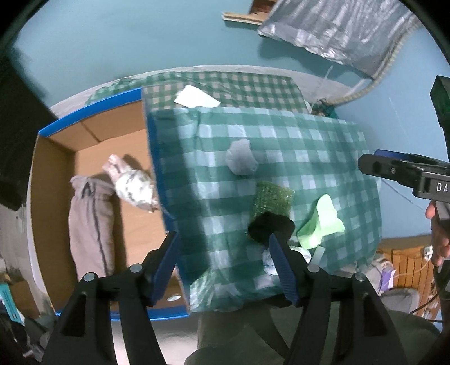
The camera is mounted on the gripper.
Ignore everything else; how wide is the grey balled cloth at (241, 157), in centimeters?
5.0 cm
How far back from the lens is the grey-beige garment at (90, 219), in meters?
0.205 m
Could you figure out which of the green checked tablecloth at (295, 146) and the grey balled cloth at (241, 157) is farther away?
the green checked tablecloth
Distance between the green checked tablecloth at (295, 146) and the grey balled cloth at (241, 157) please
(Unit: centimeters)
15.3 cm
